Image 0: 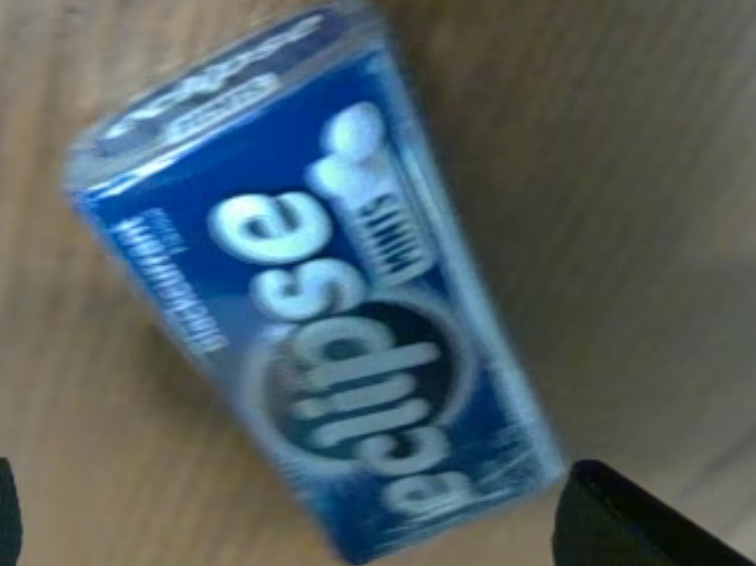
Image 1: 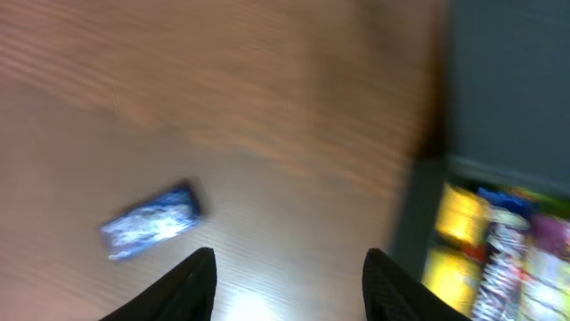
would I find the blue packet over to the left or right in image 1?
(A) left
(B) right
A
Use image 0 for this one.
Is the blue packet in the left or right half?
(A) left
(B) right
A
